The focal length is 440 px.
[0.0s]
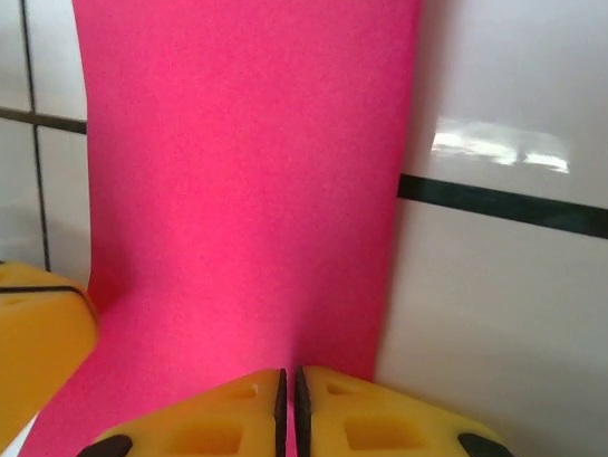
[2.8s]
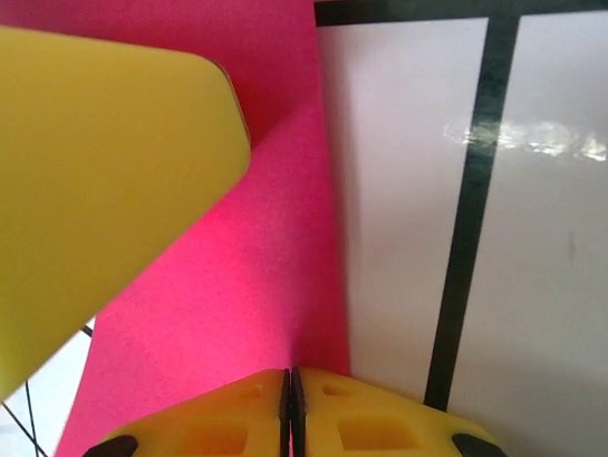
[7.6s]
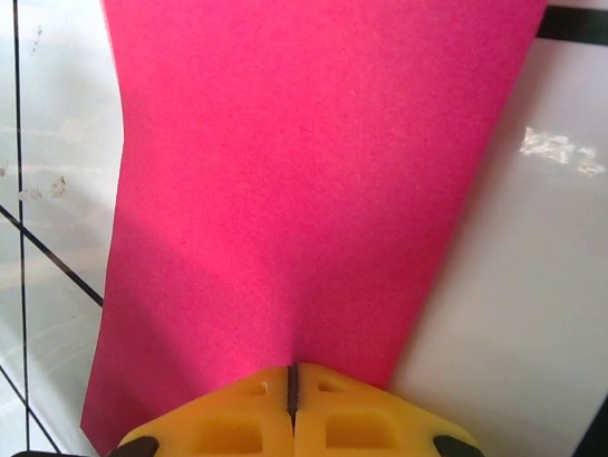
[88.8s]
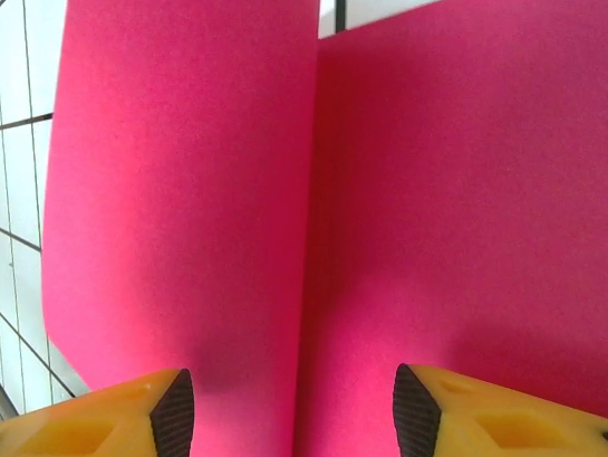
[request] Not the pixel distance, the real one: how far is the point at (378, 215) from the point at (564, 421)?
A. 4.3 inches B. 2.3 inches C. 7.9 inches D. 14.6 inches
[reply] B
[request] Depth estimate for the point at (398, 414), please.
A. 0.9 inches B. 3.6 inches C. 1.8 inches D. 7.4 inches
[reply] B
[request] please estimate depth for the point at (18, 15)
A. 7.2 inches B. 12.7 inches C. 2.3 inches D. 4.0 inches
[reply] B
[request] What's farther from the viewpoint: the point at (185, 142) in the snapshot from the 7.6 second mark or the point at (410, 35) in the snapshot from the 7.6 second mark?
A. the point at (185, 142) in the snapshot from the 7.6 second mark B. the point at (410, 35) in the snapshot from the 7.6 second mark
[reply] A
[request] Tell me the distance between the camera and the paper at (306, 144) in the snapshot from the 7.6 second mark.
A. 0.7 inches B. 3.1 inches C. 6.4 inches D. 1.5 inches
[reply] B
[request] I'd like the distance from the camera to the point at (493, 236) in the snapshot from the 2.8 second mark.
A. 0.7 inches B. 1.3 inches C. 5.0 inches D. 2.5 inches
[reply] D
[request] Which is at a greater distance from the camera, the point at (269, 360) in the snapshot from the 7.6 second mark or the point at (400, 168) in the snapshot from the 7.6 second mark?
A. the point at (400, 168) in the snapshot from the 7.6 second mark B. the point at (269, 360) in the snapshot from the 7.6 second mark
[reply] B
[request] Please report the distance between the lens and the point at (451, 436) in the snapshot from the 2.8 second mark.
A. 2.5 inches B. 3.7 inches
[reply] A
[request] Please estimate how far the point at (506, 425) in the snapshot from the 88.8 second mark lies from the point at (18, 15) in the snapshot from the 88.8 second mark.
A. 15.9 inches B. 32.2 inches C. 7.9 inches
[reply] A
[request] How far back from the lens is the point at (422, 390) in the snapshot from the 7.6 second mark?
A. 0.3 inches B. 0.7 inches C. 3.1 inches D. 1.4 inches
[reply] C
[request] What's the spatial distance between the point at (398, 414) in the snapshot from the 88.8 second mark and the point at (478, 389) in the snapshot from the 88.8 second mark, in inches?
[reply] 0.8 inches
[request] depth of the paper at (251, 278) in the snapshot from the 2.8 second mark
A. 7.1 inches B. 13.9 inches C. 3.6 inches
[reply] C
